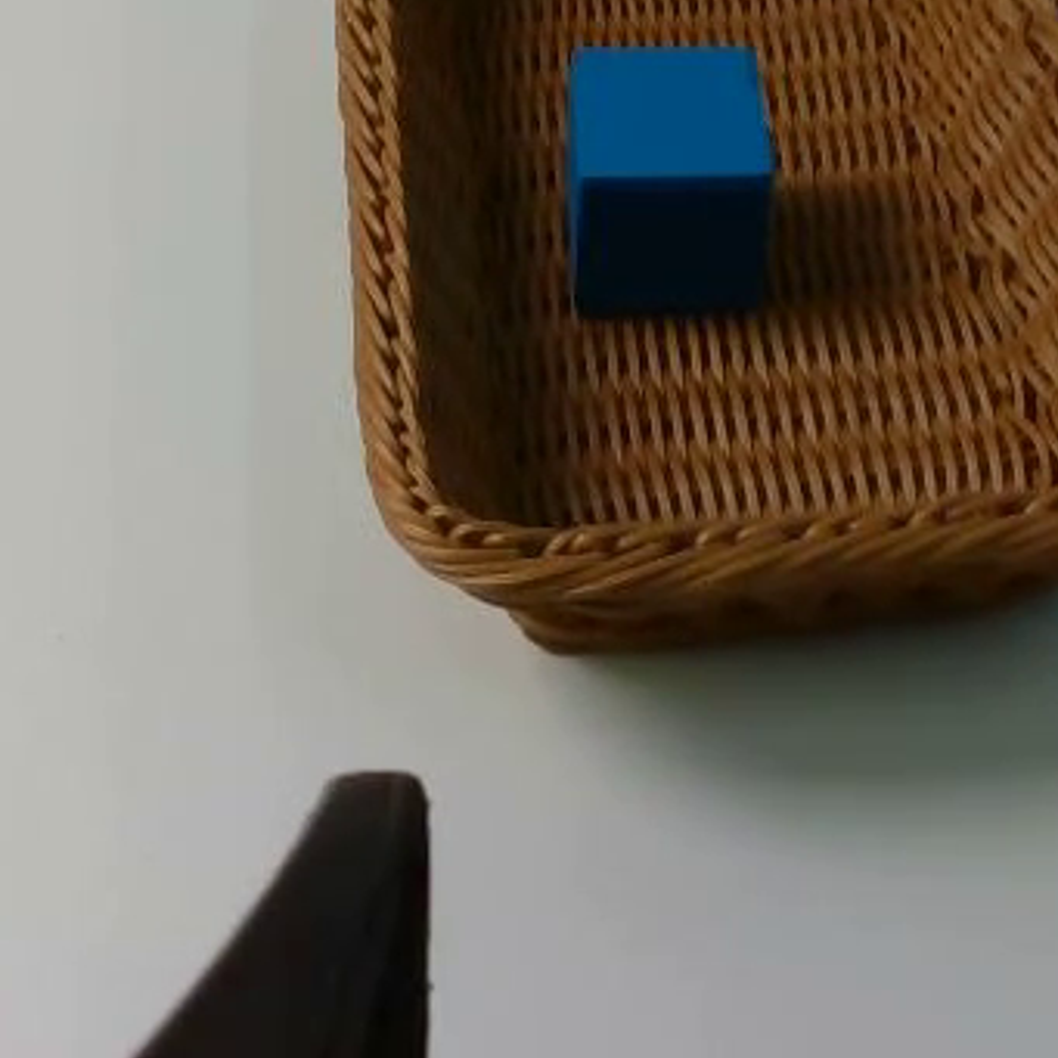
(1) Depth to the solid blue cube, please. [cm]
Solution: about 48.4 cm
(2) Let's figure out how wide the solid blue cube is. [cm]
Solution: about 5.0 cm
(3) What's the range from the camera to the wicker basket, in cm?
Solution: about 49.8 cm
